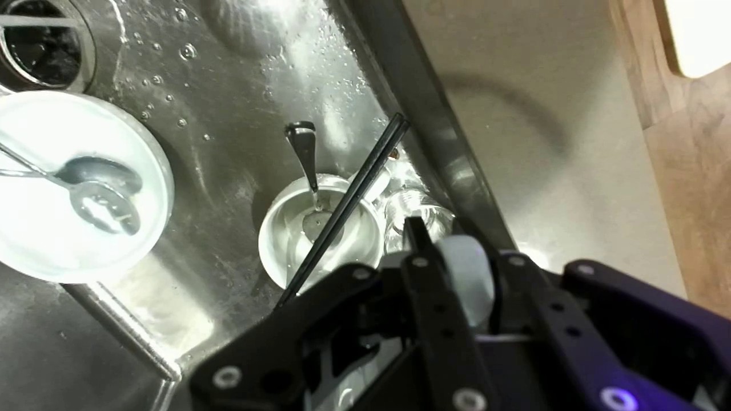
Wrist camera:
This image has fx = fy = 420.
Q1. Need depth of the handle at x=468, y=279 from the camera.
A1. Roughly 13.1 cm from the viewpoint.

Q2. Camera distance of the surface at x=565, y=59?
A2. About 22.5 cm.

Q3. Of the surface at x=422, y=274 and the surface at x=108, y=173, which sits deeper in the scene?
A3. Looks like the surface at x=108, y=173.

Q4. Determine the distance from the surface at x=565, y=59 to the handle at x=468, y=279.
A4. Somewhere around 15.7 cm.

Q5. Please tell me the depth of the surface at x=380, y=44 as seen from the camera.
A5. The depth is 35.9 cm.

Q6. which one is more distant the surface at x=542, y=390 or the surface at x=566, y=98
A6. It's the surface at x=566, y=98.

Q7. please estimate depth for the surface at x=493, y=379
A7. Looks like 8.1 cm.

